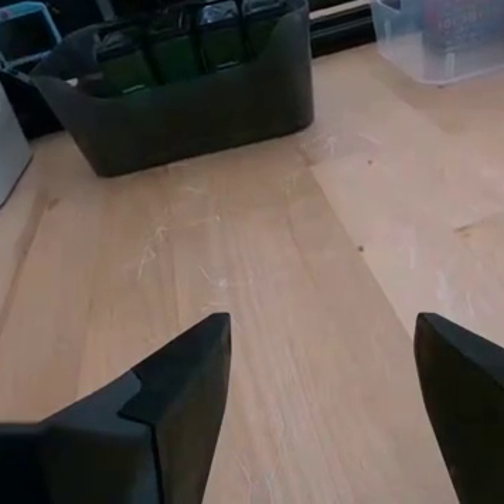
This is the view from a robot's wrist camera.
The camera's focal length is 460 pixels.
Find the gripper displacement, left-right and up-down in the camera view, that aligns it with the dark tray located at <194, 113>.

7.1cm left and 3.4cm up to line up with the dark tray located at <194, 113>.

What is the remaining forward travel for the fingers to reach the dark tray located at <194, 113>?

Looks like 23.9cm.

